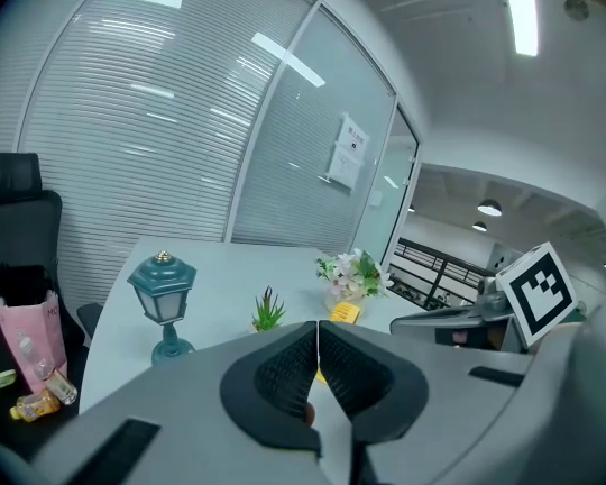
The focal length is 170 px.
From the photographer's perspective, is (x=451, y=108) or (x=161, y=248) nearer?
(x=161, y=248)

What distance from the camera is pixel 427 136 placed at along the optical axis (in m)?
1.843

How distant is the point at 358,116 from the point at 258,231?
1.101 metres

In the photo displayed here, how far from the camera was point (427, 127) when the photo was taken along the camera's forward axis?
177.1 centimetres

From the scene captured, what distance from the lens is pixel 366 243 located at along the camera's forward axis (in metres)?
1.770

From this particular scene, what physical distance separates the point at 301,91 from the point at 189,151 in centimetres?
67.0

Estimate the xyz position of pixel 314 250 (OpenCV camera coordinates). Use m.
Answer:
(0.078, 0.056, 1.127)

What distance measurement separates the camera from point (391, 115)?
1259mm

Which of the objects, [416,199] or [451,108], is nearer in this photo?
[451,108]

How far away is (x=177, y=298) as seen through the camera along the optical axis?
0.166 metres

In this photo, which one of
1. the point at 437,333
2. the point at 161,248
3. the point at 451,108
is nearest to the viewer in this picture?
the point at 437,333

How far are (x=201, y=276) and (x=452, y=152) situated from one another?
2.942m

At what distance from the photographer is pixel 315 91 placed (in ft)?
2.623

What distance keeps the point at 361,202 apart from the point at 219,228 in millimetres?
1145

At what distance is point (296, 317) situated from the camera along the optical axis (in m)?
0.420

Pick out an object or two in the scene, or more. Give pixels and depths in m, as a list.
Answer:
- lamp [163, 292]: 0.148 m

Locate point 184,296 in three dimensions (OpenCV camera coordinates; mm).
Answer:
(-138, 63, 173)

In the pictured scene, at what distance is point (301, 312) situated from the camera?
44.6 cm
